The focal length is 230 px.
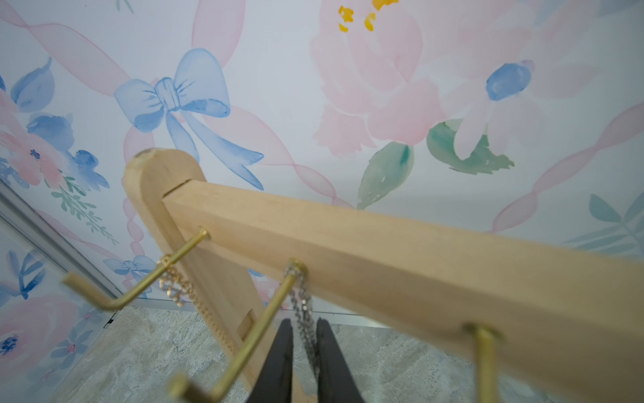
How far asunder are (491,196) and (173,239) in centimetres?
30.1

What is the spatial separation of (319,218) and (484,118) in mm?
228

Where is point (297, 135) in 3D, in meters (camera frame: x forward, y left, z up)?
(0.248, 0.011, 0.068)

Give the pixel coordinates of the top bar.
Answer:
(383, 244)

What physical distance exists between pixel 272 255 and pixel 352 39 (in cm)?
19.6

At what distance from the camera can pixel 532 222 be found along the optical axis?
0.835ft

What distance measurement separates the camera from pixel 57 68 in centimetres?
25.1

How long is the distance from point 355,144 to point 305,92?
0.234 feet

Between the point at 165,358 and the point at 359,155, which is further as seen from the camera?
the point at 165,358

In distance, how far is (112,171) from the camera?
32.5cm

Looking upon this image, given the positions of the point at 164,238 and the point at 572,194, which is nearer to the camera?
the point at 164,238

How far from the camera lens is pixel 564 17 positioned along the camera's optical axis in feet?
0.534

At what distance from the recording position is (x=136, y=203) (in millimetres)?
85

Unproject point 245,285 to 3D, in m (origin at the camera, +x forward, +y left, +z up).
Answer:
(0.135, 0.037, -0.047)

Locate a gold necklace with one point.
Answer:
(175, 284)

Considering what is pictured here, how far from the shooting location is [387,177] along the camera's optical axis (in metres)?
0.257

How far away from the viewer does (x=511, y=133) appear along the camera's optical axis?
20.9 centimetres

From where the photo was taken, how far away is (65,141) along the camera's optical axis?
1.009 ft

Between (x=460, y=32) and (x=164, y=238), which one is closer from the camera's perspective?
(x=164, y=238)

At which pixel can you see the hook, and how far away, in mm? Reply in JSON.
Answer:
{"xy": [265, 314], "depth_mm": 55}

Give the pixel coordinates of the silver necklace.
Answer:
(302,296)
